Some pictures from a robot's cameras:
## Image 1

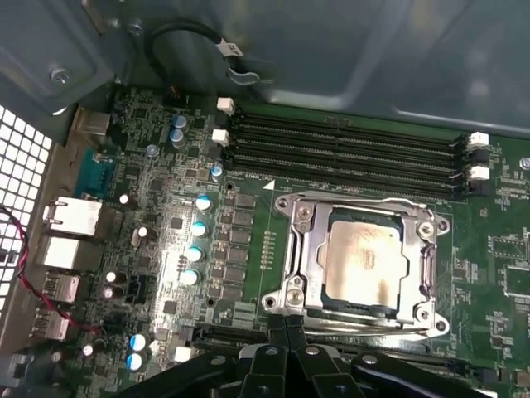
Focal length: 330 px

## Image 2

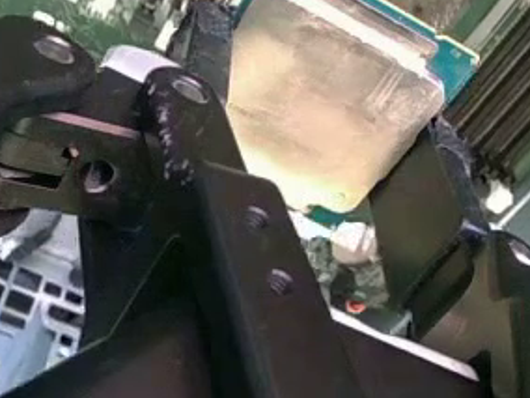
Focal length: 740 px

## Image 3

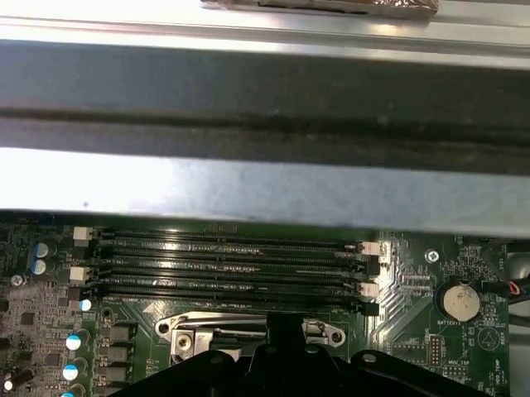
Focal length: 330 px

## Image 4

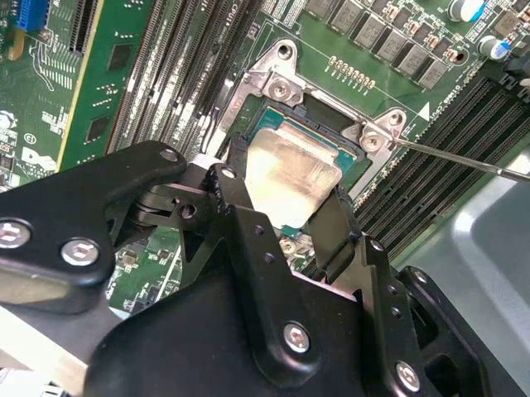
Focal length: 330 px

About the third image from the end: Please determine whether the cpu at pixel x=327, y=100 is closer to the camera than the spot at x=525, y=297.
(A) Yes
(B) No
B
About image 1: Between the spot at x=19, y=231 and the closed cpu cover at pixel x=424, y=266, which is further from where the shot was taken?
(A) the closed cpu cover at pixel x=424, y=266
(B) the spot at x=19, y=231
A
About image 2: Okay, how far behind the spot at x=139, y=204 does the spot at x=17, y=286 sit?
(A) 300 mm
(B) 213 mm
B
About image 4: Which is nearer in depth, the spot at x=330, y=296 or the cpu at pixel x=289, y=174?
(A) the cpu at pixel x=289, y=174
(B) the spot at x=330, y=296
B
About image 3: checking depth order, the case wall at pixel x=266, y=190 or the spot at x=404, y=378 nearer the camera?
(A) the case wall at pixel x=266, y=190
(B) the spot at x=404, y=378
A
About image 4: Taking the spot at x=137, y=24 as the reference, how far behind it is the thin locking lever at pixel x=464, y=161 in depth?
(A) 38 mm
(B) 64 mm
A
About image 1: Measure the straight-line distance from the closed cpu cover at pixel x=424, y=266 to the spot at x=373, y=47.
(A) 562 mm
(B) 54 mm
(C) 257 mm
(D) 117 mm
D
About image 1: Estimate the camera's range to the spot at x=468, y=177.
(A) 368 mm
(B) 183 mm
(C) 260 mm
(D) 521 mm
B
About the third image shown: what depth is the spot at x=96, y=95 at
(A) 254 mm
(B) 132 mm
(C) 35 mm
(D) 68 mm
C
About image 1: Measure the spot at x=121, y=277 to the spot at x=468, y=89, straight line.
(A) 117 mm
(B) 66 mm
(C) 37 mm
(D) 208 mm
D
